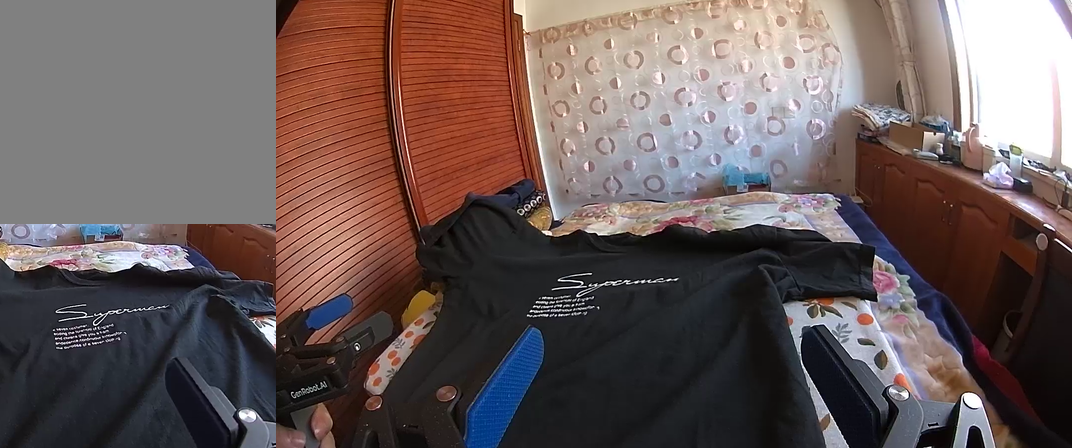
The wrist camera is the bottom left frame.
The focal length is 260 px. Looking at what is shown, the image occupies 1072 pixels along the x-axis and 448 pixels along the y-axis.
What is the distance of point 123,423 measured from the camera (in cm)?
24.8

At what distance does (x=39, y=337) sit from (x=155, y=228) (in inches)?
80.83

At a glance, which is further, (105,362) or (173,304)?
(173,304)

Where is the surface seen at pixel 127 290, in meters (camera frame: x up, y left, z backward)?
(0.084, 0.019, -0.483)

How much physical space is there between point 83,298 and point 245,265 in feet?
5.02

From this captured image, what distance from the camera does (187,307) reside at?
457mm

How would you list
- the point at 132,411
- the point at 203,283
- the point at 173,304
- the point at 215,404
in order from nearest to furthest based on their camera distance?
1. the point at 215,404
2. the point at 132,411
3. the point at 173,304
4. the point at 203,283

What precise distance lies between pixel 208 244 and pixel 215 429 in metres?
2.12

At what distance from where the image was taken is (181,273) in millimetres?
523

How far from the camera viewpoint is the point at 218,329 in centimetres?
41.6

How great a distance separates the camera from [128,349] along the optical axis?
0.34 metres

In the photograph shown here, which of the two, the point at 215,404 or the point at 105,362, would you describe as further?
the point at 105,362

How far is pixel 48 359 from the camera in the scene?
0.987ft

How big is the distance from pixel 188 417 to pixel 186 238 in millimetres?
2391

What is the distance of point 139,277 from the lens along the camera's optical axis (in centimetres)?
51.0

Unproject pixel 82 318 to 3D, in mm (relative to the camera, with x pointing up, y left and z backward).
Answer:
(26, 83, -386)

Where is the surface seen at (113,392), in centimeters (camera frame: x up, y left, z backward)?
(-6.1, 2.4, -28.1)

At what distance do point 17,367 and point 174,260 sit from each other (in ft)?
4.23

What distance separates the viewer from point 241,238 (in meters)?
1.64

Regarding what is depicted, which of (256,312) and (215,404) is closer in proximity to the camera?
(215,404)

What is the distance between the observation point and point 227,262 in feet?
5.95

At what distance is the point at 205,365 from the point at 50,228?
1948 mm

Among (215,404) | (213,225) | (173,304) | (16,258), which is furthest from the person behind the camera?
(213,225)
